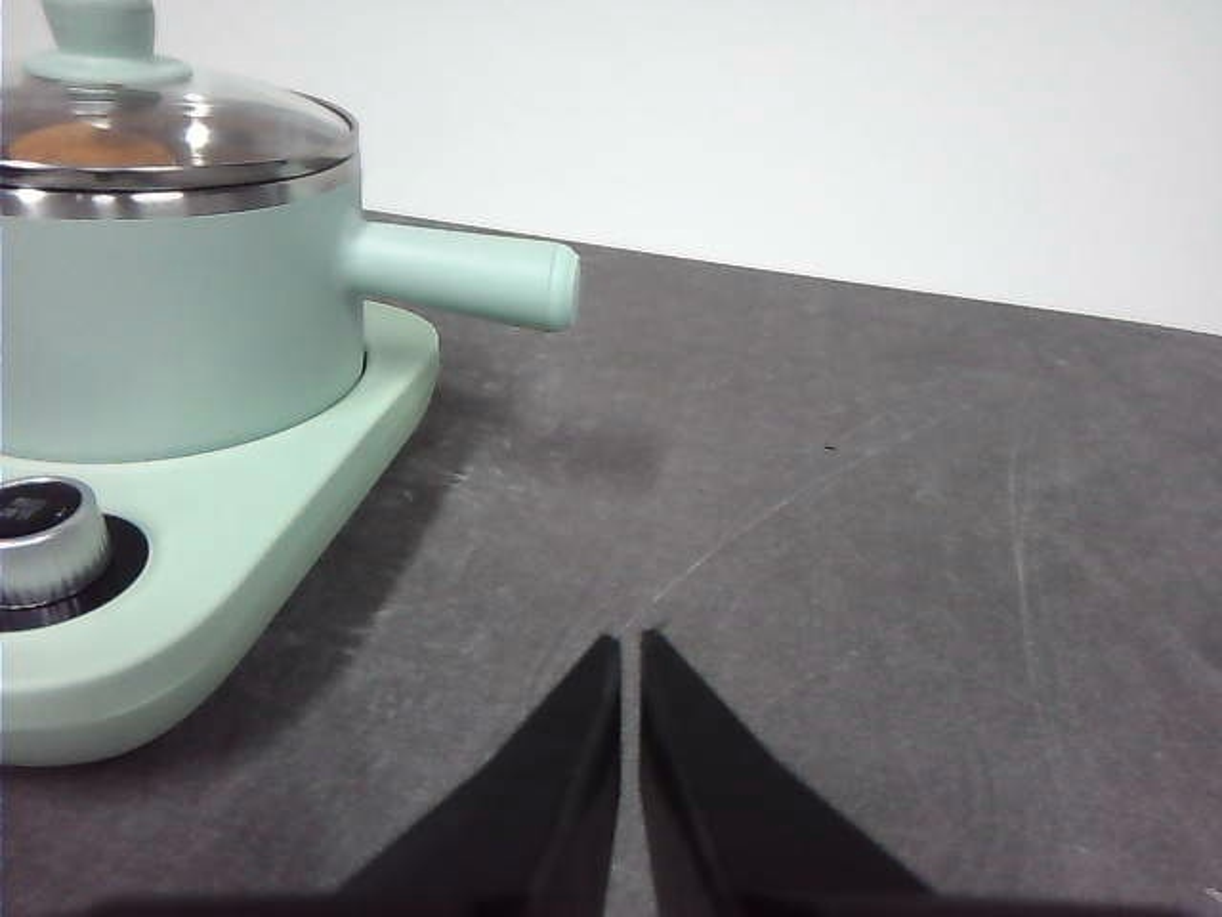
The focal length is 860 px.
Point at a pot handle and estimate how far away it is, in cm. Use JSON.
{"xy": [468, 274], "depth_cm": 30.1}
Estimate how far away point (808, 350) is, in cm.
57.1
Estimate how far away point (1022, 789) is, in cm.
27.6
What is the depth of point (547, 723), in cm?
9.4
